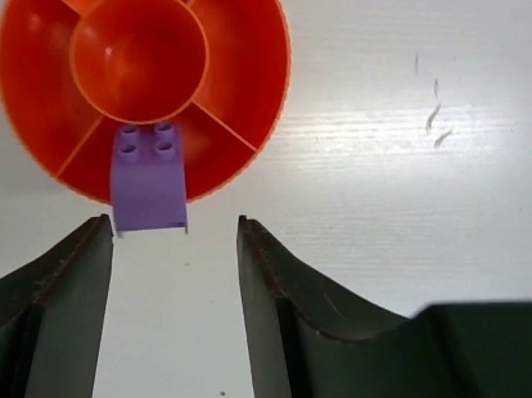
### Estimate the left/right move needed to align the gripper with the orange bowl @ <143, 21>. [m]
From here, 0.021 meters left.

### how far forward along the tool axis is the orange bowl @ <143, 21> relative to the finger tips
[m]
It's 0.161 meters.

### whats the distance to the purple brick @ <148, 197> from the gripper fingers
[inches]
Around 2.8 inches, I'd say.

